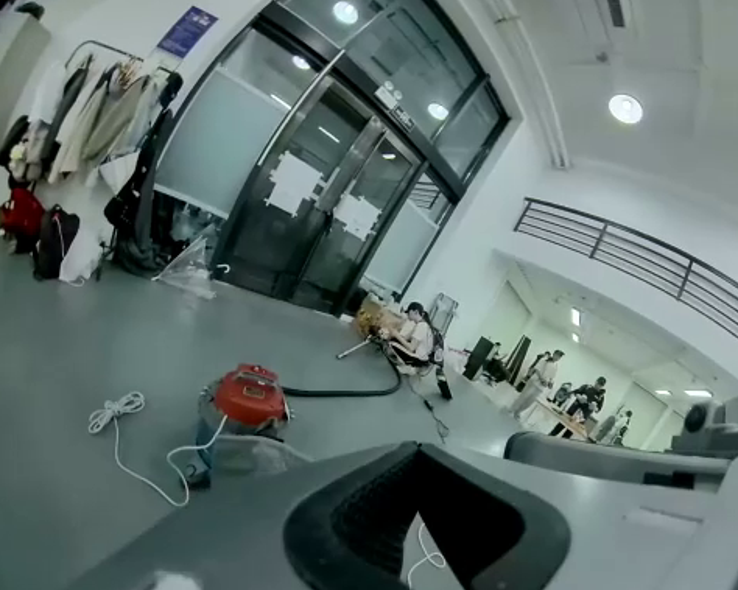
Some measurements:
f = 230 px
(1) What depth would a depth sensor at the camera report for the spot at pixel <525, 242>?
Solution: 12.3 feet
(2) Could you figure out which of the spot at pixel <416, 136> and the spot at pixel <318, 433> is farther away?
Solution: the spot at pixel <416, 136>
(3) How far does the spot at pixel <319, 282> lie from the point of view of this shot?
Solution: 10.2 feet
(4) Report the depth value at the spot at pixel <315, 274>.
Solution: 9.9 feet
(5) how much further back is the spot at pixel <508, 154> compared to the spot at pixel <215, 360>
Solution: 6.8 feet
(6) How far would I have to move to get from the spot at pixel <416, 136> to the spot at pixel <525, 242> in a straight line?
Solution: 8.7 feet
(7) What's the 3D distance the spot at pixel <215, 360> to the spot at pixel <319, 282>?
Solution: 6.2 feet
